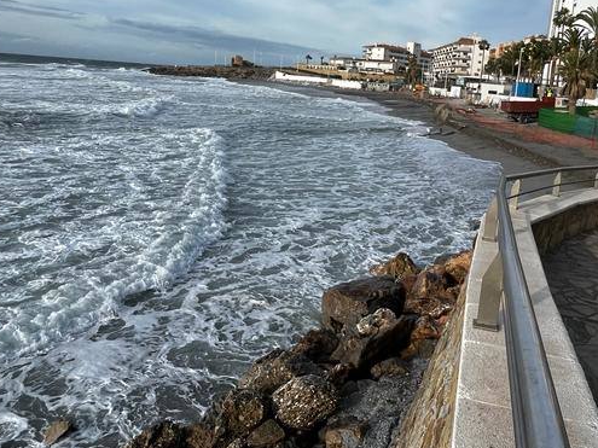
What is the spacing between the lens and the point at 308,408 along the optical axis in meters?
5.61

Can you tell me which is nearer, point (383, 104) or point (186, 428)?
point (186, 428)

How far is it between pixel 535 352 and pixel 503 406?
776mm

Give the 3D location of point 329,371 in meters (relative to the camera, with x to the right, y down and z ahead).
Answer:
(0.43, 1.80, 6.32)

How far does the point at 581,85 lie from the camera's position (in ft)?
121

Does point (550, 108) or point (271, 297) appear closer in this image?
point (271, 297)

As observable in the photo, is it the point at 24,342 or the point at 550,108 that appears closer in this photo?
the point at 24,342

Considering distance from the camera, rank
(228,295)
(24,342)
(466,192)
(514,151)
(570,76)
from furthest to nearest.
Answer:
1. (570,76)
2. (514,151)
3. (466,192)
4. (228,295)
5. (24,342)

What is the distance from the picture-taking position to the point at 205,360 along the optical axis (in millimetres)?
7477

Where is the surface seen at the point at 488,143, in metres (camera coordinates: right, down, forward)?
(12.58, -5.35, 30.86)

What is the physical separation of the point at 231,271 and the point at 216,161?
1158 cm

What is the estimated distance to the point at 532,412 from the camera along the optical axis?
1.49 metres

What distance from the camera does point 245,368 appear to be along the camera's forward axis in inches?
285

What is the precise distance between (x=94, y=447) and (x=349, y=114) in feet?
149

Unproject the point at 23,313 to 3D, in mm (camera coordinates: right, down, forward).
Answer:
(-4160, 1332, 8559)

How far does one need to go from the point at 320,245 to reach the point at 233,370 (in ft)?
16.3

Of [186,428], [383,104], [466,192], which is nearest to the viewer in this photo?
[186,428]

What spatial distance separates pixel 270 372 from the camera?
6484mm

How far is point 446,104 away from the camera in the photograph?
56.8 metres

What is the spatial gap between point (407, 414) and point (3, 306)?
22.8 ft

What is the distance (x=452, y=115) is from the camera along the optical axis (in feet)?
149

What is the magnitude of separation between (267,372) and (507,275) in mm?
4439

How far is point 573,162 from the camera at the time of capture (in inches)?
872
